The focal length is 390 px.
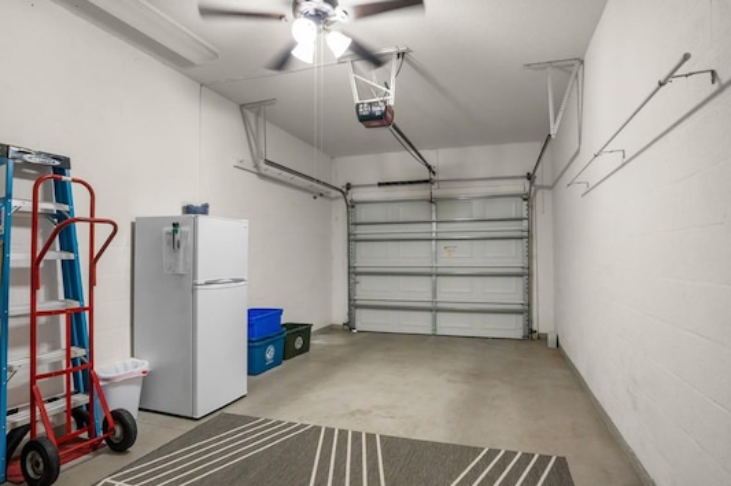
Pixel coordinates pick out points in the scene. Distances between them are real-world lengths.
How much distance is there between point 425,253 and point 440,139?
1803 mm

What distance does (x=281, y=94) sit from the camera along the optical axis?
4.37 metres

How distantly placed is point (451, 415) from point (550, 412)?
77 centimetres

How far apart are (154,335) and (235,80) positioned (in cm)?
253

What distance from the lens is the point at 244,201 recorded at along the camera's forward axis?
471cm

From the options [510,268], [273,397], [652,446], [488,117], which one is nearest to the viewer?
[652,446]

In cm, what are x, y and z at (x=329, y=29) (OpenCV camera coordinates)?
(-26, -158, 298)

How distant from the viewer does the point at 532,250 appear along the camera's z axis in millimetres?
5962

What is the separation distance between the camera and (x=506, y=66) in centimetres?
366

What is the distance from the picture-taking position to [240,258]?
11.2 ft

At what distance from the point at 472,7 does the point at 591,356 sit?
9.38 feet

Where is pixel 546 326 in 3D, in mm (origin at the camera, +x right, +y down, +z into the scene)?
(2745, 1258, 5835)

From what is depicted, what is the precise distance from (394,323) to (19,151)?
5.23 metres

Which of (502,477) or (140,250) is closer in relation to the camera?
(502,477)

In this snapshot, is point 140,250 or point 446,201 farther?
point 446,201

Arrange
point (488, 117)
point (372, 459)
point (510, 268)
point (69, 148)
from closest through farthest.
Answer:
point (372, 459) < point (69, 148) < point (488, 117) < point (510, 268)

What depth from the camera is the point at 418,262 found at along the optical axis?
6465 mm

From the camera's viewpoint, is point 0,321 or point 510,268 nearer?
point 0,321

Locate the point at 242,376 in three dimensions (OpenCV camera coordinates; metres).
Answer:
(-1.06, 1.16, 3.39)

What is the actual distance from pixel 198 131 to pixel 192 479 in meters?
3.13

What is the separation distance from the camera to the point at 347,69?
3.75 m

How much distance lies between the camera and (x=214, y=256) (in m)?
3.14

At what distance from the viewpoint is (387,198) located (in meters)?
6.69
